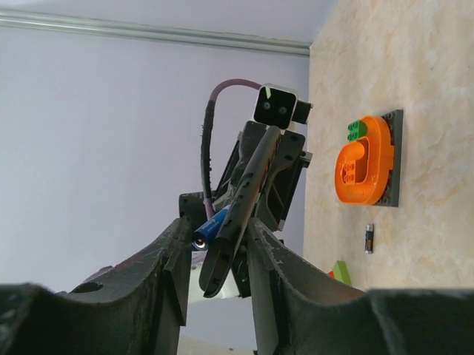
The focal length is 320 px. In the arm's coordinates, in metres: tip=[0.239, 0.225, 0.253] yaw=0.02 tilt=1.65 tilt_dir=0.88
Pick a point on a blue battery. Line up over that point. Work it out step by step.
Blue battery: at (206, 233)
Spot straight below the gripper: (219, 223)
Error right in the picture ≈ -0.005 m
Error up in the picture ≈ 0.000 m
Picture right, in the arm's axes = (cos(yaw), sin(yaw)) = (cos(0.02), sin(0.02)) = (1.000, 0.020)
Picture up, in the arm's axes = (-sin(yaw), cos(yaw)) = (-0.020, 1.000)
Move = error right * picture right + error up * picture up = -0.005 * (1.000, 0.020) + 0.000 * (-0.020, 1.000) = (-0.005, 0.000) m
New position = tip + move = (0.239, 0.225) + (-0.005, 0.000) = (0.234, 0.225) m
Distance to move = sqrt((-0.005)^2 + 0.000^2) = 0.005 m
Lined up to begin with (within 0.02 m)? 0.005 < 0.02, so yes
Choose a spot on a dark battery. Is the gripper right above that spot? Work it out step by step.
Dark battery: at (369, 225)
Spot straight below the gripper: (219, 223)
Error right in the picture ≈ -0.067 m (measured parallel to the ground, though from here the point appears right of the landing spot)
Error up in the picture ≈ 0.302 m
Picture right, in the arm's axes = (cos(yaw), sin(yaw)) = (cos(0.02), sin(0.02)) = (1.000, 0.020)
Picture up, in the arm's axes = (-sin(yaw), cos(yaw)) = (-0.020, 1.000)
Move = error right * picture right + error up * picture up = -0.067 * (1.000, 0.020) + 0.302 * (-0.020, 1.000) = (-0.073, 0.301) m
New position = tip + move = (0.239, 0.225) + (-0.073, 0.301) = (0.166, 0.526) m
Distance to move = sqrt((-0.073)^2 + 0.301^2) = 0.310 m
Lined up (within 0.02 m)? 0.310 >= 0.02, so no
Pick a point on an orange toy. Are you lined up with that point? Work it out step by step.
Orange toy: at (364, 163)
Spot straight below the gripper: (219, 223)
Error right in the picture ≈ 0.022 m
Error up in the picture ≈ 0.326 m
Picture right, in the arm's axes = (cos(yaw), sin(yaw)) = (cos(0.02), sin(0.02)) = (1.000, 0.020)
Picture up, in the arm's axes = (-sin(yaw), cos(yaw)) = (-0.020, 1.000)
Move = error right * picture right + error up * picture up = 0.022 * (1.000, 0.020) + 0.326 * (-0.020, 1.000) = (0.015, 0.326) m
New position = tip + move = (0.239, 0.225) + (0.015, 0.326) = (0.254, 0.551) m
Distance to move = sqrt(0.015^2 + 0.326^2) = 0.326 m
Lined up (within 0.02 m)? 0.326 >= 0.02, so no
